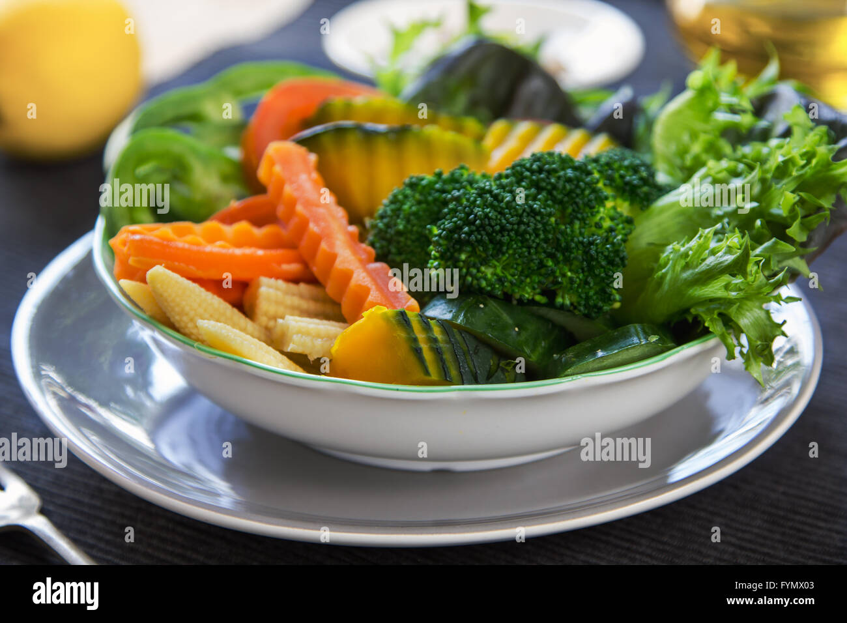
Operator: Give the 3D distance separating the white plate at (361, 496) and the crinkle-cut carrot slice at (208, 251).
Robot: 9.5 cm
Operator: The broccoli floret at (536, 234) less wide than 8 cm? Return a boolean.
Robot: true
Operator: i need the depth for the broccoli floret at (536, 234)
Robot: 39.7 cm
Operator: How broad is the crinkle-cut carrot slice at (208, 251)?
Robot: 1.8 cm
